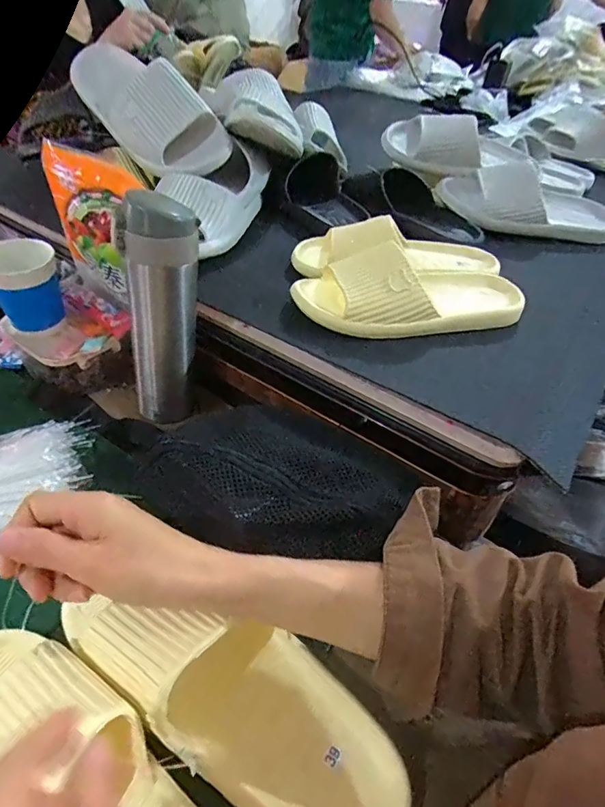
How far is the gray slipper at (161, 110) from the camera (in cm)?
59.4
